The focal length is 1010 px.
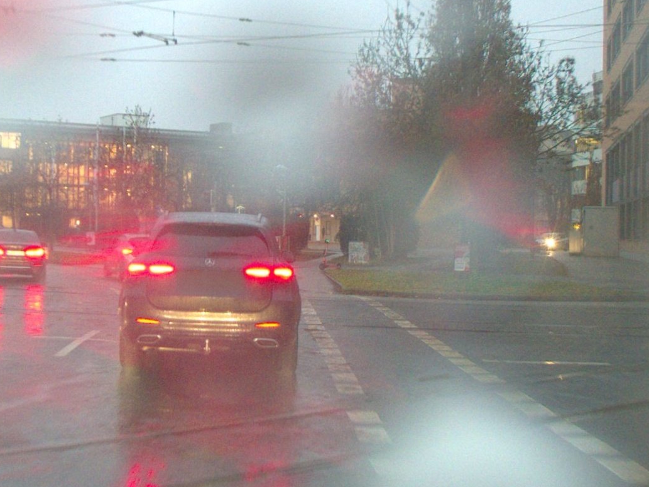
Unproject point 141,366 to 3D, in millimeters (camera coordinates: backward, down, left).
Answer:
(-9378, 1097, 1702)

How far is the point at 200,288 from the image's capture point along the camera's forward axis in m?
9.54

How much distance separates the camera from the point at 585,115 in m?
29.5

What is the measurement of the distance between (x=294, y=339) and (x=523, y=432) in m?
2.65

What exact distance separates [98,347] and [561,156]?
2394 cm

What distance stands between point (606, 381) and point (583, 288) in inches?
637

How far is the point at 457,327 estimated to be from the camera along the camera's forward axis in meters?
16.4

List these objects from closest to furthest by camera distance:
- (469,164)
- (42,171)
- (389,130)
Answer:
(389,130) < (469,164) < (42,171)

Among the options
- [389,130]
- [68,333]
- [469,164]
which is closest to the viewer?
[68,333]

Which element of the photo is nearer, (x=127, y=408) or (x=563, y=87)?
(x=127, y=408)

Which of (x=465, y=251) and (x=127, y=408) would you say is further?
(x=465, y=251)

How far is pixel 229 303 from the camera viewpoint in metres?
9.56

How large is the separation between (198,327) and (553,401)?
326 cm

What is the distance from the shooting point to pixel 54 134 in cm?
6391

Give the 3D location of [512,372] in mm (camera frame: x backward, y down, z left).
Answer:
(-11072, 1306, -1987)

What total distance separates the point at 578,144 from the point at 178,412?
2229cm

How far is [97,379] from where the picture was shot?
9262 millimetres

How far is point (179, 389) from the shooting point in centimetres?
945

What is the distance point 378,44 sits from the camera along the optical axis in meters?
30.6

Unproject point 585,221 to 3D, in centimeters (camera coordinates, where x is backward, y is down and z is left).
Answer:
(-6574, -135, -1629)

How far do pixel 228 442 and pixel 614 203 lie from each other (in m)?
55.3

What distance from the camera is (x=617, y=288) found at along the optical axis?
27.3m
